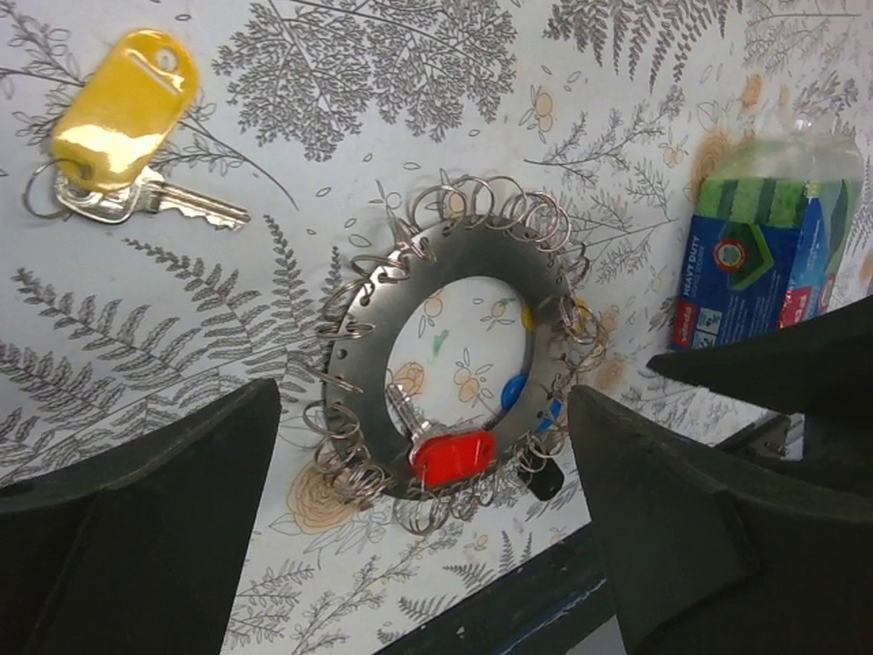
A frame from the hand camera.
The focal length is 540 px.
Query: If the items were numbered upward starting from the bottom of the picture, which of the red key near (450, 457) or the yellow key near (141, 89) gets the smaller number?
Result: the red key
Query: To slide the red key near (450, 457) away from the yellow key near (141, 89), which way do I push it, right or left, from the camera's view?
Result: right
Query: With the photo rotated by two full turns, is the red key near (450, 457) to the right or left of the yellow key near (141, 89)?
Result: right
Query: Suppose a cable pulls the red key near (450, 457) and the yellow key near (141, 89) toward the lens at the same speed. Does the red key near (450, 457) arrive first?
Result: no
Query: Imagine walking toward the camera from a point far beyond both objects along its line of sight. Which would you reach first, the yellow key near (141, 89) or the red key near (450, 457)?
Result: the red key
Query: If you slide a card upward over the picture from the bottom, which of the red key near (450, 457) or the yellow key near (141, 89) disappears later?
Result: the yellow key
